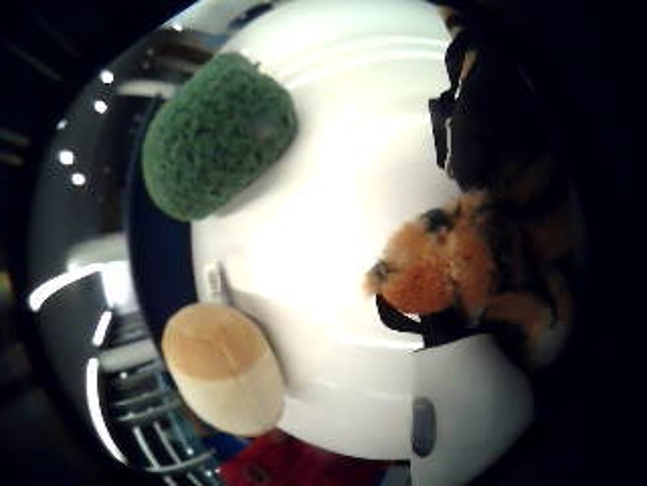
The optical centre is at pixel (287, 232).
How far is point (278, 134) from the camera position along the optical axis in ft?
0.306

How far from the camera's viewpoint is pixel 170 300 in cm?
19.3

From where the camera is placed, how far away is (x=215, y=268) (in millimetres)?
158

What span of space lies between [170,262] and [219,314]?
0.163 metres

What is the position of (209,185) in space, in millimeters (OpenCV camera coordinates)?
(-54, -33, 98)

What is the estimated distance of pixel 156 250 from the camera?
17.9 centimetres

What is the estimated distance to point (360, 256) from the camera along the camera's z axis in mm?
74

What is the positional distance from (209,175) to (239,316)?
3.92 inches

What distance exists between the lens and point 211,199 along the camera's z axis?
0.356 feet

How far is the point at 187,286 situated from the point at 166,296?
0.037 metres

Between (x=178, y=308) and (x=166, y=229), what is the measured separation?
127mm

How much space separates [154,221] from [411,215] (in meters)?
0.266

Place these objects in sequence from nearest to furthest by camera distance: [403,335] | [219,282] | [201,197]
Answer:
1. [403,335]
2. [201,197]
3. [219,282]

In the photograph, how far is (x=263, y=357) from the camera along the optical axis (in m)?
0.085

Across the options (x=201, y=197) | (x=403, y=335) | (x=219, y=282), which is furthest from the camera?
(x=219, y=282)

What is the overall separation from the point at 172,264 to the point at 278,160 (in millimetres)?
213

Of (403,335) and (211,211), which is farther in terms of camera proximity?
(211,211)

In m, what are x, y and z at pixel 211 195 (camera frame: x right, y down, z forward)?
(-0.056, -0.027, 0.106)

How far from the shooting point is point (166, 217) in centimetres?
19.0

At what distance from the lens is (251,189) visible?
0.429 ft

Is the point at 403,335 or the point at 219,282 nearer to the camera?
the point at 403,335

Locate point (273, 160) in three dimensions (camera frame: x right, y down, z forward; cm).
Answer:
(-1.0, -5.5, 11.4)
